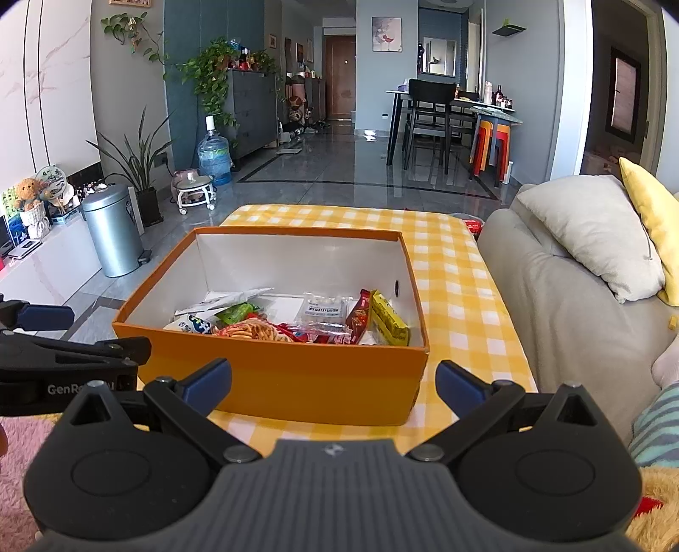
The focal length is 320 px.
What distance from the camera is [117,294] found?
1.139 metres

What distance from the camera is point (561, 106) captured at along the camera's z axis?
59.35 inches

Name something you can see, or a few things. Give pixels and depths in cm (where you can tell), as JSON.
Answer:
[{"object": "box", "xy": [297, 382], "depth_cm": 26.3}, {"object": "grey sofa", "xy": [573, 297], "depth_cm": 49.6}, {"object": "beige cushion", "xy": [594, 229], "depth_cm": 51.7}, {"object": "pink rug", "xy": [17, 442]}]

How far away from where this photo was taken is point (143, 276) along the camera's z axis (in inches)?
49.53

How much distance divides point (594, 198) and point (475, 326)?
1.748ft

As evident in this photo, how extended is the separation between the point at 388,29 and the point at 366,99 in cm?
119.1

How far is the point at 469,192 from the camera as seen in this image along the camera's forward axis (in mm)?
2289

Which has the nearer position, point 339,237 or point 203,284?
point 339,237

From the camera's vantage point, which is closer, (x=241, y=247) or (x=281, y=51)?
(x=241, y=247)

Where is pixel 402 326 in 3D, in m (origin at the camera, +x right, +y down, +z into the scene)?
(0.068, 0.041, 0.324)

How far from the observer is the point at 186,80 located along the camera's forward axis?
1875mm

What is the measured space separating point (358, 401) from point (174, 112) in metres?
2.581

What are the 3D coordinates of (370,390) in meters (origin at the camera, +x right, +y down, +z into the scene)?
(0.030, 0.090, 0.264)

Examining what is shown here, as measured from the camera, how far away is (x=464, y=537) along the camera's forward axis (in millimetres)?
33

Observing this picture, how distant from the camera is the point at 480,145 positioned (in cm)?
231.6

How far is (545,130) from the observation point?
1797mm

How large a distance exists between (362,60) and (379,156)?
6.580ft

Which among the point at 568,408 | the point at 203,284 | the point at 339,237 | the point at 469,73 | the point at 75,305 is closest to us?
the point at 568,408
